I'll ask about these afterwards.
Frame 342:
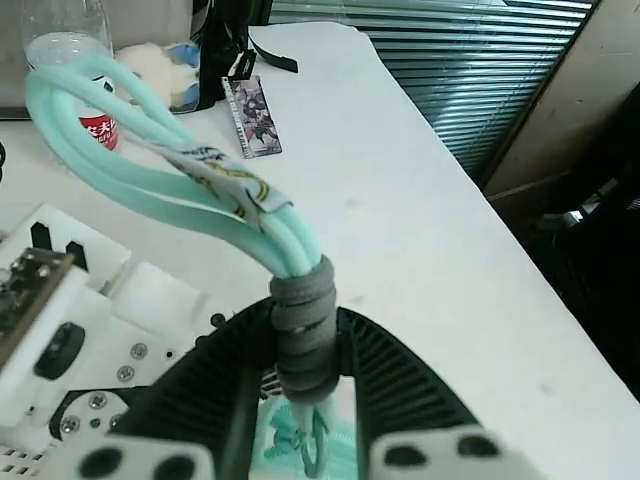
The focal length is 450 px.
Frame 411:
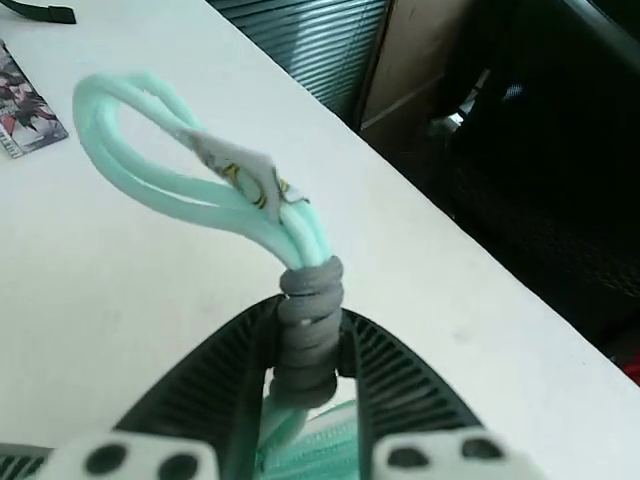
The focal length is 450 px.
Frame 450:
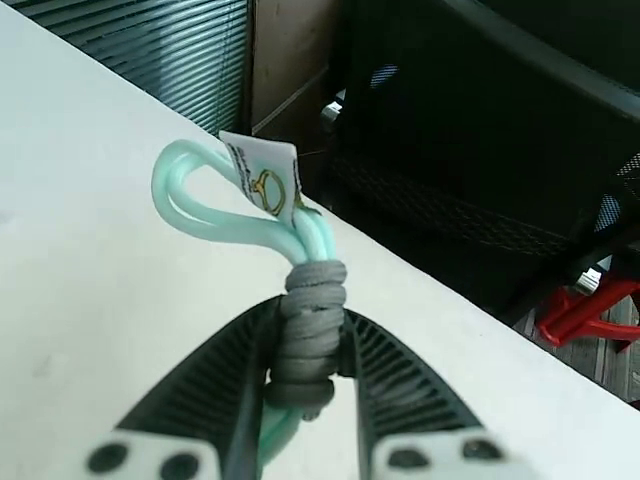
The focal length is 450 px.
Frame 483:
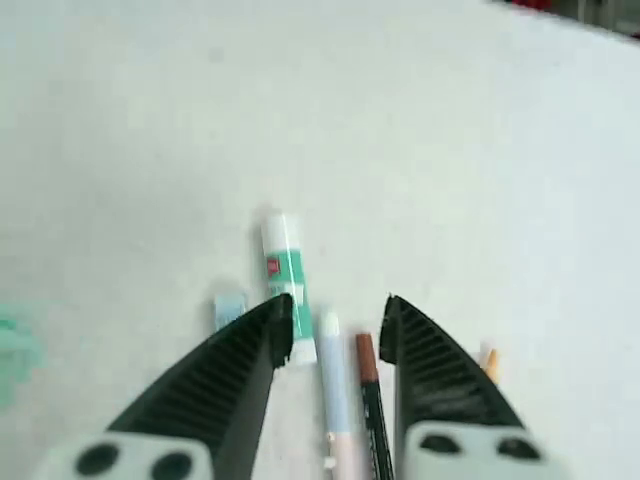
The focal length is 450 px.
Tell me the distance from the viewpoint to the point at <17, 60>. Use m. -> approximately 0.288 m
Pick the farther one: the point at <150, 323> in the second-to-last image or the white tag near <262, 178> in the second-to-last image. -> the point at <150, 323> in the second-to-last image
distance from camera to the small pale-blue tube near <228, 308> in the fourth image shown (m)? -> approximately 0.272 m
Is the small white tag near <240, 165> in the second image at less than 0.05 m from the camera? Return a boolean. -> false
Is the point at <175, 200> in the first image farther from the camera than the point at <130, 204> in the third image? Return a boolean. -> false
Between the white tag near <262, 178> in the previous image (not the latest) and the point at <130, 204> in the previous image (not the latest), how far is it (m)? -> approximately 0.302 m
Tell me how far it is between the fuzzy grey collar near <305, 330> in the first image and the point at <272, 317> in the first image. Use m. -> approximately 0.010 m
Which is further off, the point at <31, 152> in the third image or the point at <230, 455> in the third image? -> the point at <31, 152> in the third image
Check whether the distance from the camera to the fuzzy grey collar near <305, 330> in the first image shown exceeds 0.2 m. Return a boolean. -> false
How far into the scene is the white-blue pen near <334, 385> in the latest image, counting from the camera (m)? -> approximately 0.273 m
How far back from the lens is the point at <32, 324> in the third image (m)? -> approximately 0.318 m
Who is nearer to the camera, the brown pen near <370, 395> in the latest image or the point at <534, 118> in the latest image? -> the brown pen near <370, 395> in the latest image
